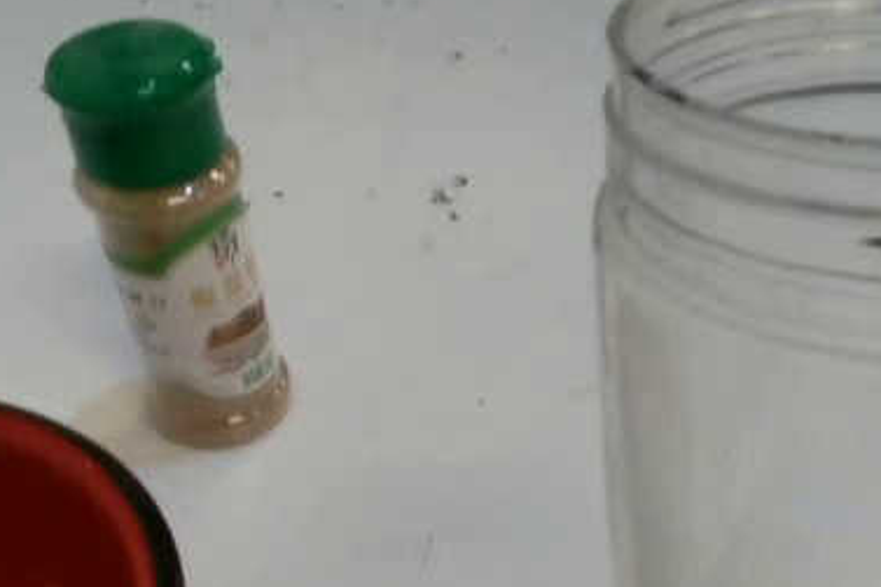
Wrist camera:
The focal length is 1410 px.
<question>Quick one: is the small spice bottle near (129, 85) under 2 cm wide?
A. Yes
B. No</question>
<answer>B</answer>
